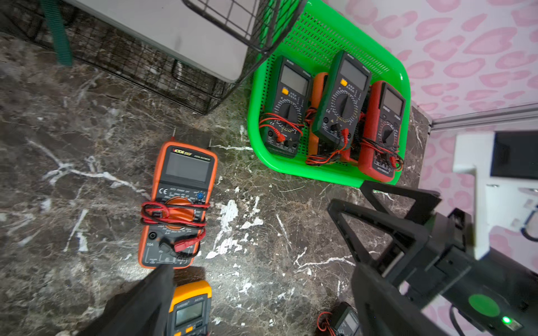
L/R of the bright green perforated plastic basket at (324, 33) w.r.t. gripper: Right
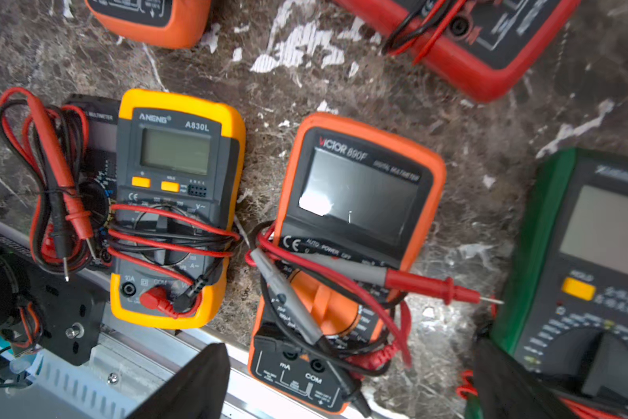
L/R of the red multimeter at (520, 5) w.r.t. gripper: Right
